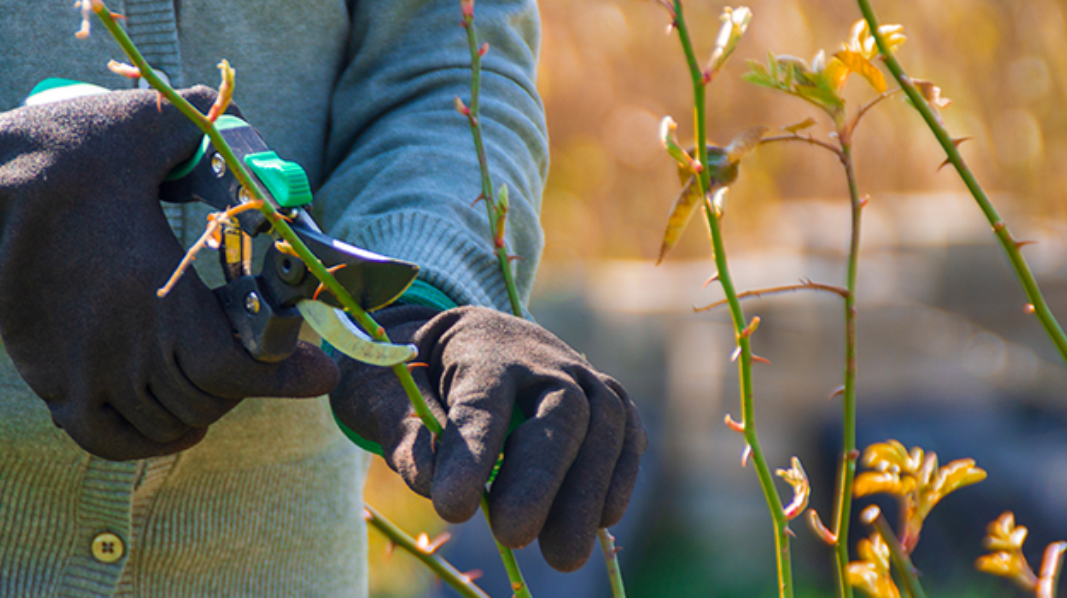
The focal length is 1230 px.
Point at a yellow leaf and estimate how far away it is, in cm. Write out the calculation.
Location: (680, 216)
Endpoints: (658, 263), (695, 176)
Size in pixels = √((695 − 658)² + (263 − 176)²) = 95 px
Physical size ≈ 3.7 cm
Distance = focal length × physical size / size in pixels = 1230 × 3.7 / 95 = 47.9 cm
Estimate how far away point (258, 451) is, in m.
0.681
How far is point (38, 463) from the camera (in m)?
0.608
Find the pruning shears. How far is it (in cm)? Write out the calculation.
Location: (280, 270)
Endpoints: (48, 79), (400, 363)
Size in pixels = √((400 − 48)² + (363 − 79)²) = 452 px
Physical size ≈ 17.6 cm
Distance = focal length × physical size / size in pixels = 1230 × 17.6 / 452 = 47.9 cm
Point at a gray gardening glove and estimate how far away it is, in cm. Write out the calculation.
Location: (478, 416)
Endpoints: (342, 357), (629, 498)
Size in pixels = √((629 − 342)² + (498 − 357)²) = 320 px
Physical size ≈ 12.6 cm
Distance = focal length × physical size / size in pixels = 1230 × 12.6 / 320 = 48.4 cm
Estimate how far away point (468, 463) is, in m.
0.457
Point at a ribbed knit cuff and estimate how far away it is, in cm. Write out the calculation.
Location: (436, 255)
Endpoints: (345, 219), (526, 293)
Size in pixels = √((526 − 345)² + (293 − 219)²) = 196 px
Physical size ≈ 9.6 cm
Distance = focal length × physical size / size in pixels = 1230 × 9.6 / 196 = 60.2 cm
